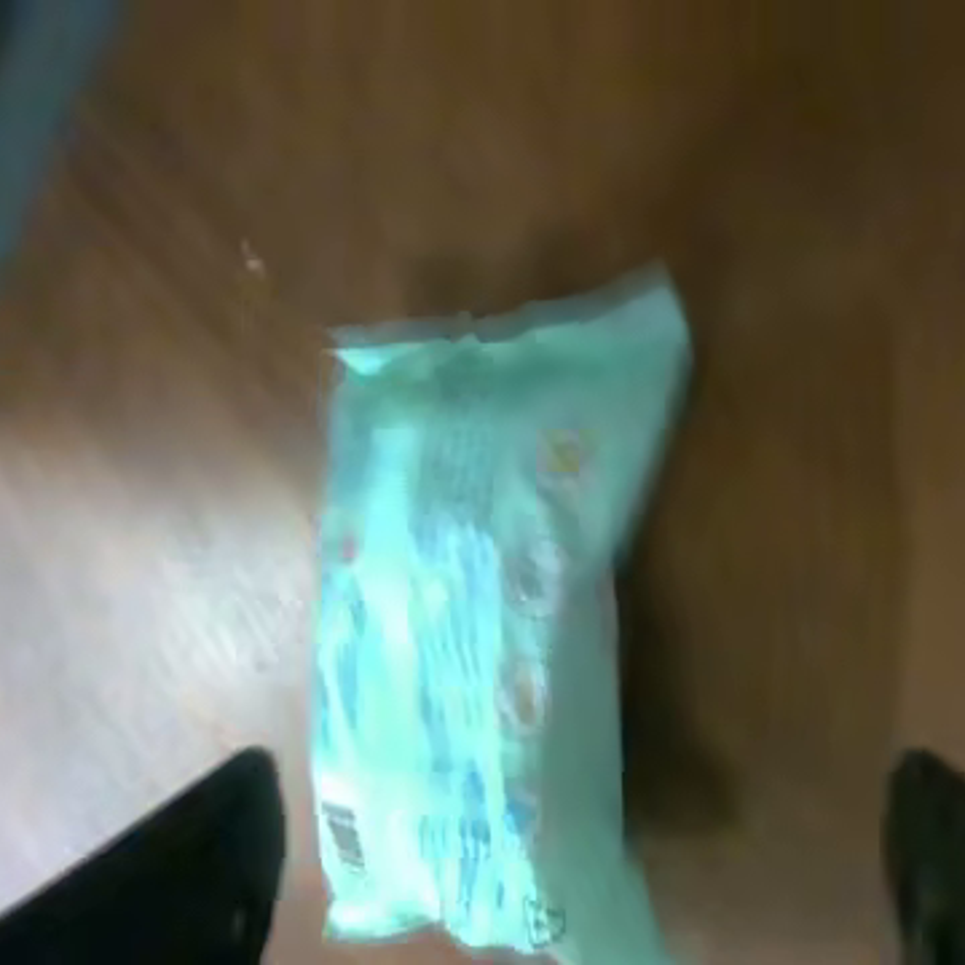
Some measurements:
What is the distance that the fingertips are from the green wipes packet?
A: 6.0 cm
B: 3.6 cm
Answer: A
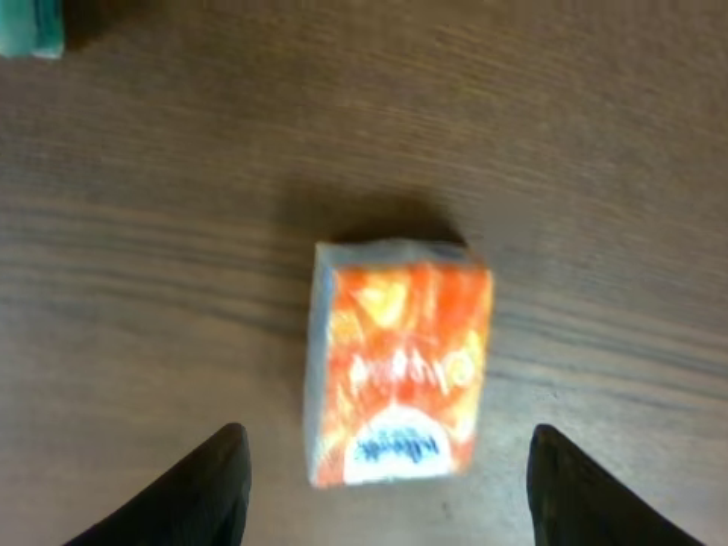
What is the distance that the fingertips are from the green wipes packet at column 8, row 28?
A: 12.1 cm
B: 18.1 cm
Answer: A
